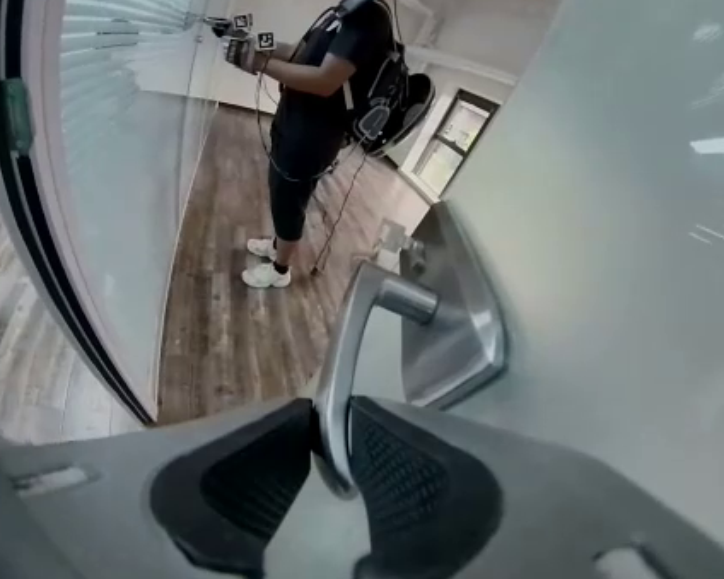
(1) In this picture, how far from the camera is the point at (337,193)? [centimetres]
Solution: 261.5
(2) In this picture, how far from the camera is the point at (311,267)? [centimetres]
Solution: 167.3
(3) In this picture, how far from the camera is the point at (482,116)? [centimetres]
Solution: 324.9
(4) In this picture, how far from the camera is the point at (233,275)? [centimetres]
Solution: 131.6
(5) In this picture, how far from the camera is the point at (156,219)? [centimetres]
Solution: 75.3
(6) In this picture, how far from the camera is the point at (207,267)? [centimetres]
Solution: 126.6
